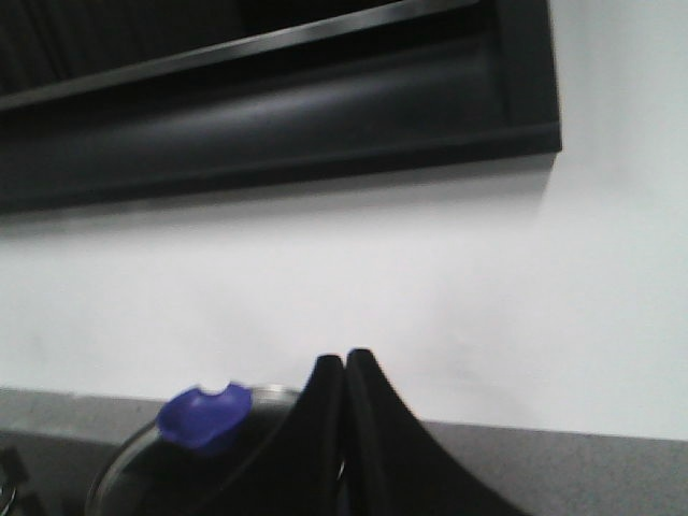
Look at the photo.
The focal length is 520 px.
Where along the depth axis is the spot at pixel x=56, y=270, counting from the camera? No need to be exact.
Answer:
69 cm
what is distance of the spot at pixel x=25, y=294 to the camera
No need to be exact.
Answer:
72 cm
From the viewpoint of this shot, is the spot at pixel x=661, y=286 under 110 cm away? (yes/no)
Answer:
yes
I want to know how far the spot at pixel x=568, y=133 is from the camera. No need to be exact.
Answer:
47 cm
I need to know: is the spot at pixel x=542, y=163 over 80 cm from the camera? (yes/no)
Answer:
no
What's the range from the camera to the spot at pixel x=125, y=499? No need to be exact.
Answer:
33 cm
